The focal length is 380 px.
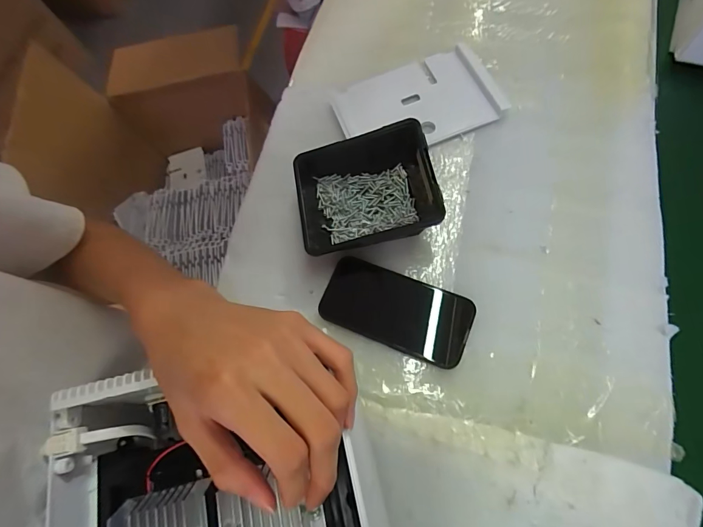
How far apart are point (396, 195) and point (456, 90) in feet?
0.56

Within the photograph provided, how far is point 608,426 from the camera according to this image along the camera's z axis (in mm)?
333

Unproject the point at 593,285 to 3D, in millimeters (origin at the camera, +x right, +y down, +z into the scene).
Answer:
(242, 22, 380)

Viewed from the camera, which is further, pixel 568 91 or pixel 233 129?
pixel 233 129

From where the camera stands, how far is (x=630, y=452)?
32.0 cm

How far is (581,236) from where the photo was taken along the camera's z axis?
1.314 feet

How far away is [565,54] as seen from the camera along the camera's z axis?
489 millimetres

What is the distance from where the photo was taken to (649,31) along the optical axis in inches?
19.79

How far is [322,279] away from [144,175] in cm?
120.2

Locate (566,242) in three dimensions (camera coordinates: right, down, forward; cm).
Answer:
(22.7, -2.2, 40.1)

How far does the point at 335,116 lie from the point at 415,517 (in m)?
0.44

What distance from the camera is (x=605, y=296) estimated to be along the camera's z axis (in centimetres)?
37.3

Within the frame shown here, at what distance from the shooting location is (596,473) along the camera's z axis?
0.32 meters

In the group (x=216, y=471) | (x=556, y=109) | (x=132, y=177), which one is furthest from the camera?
(x=132, y=177)

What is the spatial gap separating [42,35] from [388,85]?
1.54m

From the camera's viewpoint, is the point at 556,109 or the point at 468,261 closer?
the point at 468,261

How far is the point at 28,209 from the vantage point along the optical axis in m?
0.29

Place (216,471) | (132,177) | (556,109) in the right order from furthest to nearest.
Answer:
(132,177), (556,109), (216,471)

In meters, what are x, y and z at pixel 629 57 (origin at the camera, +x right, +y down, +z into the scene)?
(0.356, -0.264, 0.487)

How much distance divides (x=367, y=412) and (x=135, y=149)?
128.5 cm

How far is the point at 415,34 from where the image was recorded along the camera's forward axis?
541mm

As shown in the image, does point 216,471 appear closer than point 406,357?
Yes

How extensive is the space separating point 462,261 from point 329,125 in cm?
23.1
